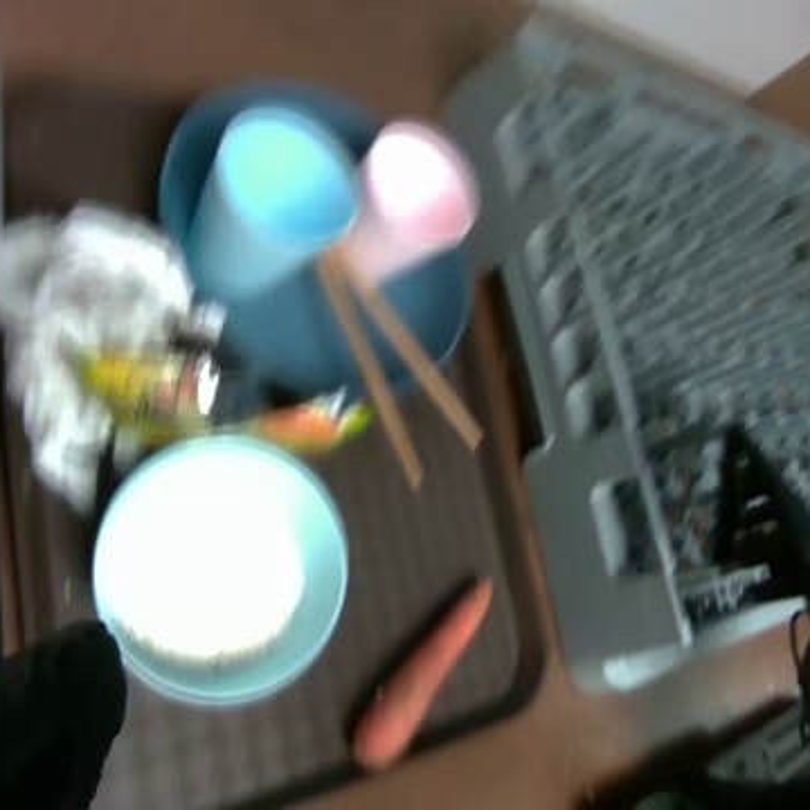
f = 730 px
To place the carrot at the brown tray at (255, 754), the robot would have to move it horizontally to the left in the image.
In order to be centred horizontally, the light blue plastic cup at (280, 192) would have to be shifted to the right.
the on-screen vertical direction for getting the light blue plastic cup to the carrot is down
